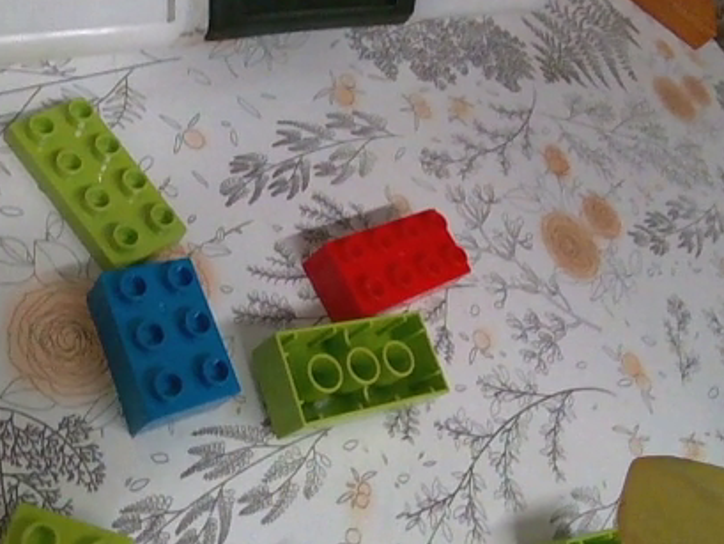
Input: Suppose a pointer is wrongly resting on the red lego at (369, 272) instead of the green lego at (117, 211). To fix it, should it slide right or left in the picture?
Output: left
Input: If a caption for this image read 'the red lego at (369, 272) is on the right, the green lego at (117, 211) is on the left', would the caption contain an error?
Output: no
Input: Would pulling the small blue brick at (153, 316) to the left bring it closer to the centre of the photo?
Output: no
